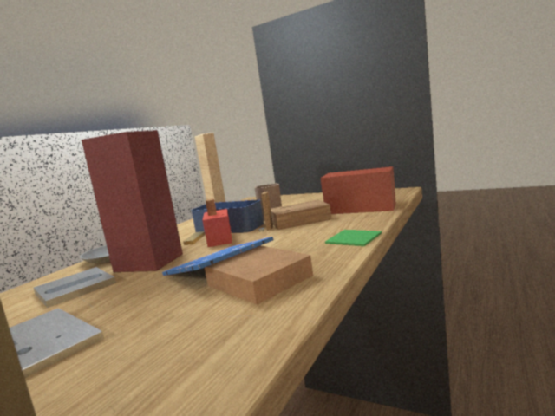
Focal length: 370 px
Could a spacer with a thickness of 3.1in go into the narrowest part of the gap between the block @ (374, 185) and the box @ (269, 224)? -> yes
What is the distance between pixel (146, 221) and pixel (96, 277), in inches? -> 4.6in
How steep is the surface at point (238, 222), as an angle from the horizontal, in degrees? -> 90 degrees
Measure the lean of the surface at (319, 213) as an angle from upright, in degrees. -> 0 degrees
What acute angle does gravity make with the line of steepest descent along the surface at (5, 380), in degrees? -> 0 degrees
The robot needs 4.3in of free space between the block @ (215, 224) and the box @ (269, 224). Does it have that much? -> no
